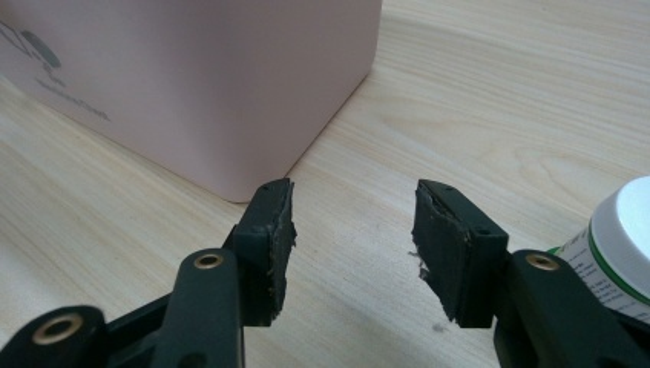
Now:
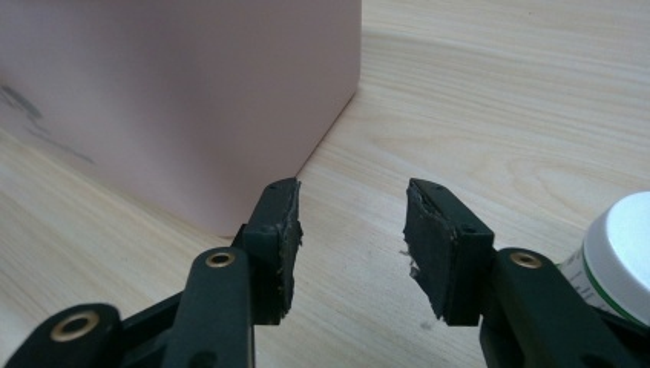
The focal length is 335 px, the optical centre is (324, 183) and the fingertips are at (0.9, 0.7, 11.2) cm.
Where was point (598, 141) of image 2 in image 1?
[603, 136]
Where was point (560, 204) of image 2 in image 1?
[563, 193]
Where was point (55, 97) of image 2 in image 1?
[81, 44]
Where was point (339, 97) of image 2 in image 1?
[352, 80]
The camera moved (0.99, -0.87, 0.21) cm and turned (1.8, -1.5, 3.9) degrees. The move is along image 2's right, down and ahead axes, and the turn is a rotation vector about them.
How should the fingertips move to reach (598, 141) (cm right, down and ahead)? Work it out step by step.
Match in image 1: (603, 136)
Lens distortion: small
Without the rotation = (603, 136) rotated by (-1.8, 1.5, -3.9) degrees = (613, 126)
Parallax in x = 613 − 598 = 15 px
Pixels from centre = 613 − 324 = 289 px
Depth = (focal length × move right − pixels from centre × move ahead) ÷ parallax = (335 × 0.99 − 289 × 0.21) ÷ 15 = (331.65 − 60.69) ÷ 15 = 270.96 ÷ 15 = 18.1 cm
Right of the camera ≈ 15.0 cm
Down from the camera ≈ -2.3 cm
Offset = (right, down, depth) − fingertips = (15.0, -2.3, 18.1) − (0.9, 0.7, 11.2) = (14.1, -3.0, 6.9) cm
If I closed now, would that point be between the fingertips? no
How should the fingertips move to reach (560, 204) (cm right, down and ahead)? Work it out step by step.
Match in image 1: (563, 193)
Lens distortion: small
Without the rotation = (563, 193) rotated by (-1.8, 1.5, -3.9) degrees = (577, 187)
Parallax in x = 577 − 560 = 17 px
Pixels from centre = 577 − 324 = 253 px
Depth = (focal length × move right − pixels from centre × move ahead) ÷ parallax = (335 × 0.99 − 253 × 0.21) ÷ 17 = (331.65 − 53.13) ÷ 17 = 278.52 ÷ 17 = 16.4 cm
Right of the camera ≈ 11.7 cm
Down from the camera ≈ 1.1 cm
Offset = (right, down, depth) − fingertips = (11.7, 1.1, 16.4) − (0.9, 0.7, 11.2) = (10.8, 0.4, 5.2) cm
If I closed now, would that point be between the fingertips? no
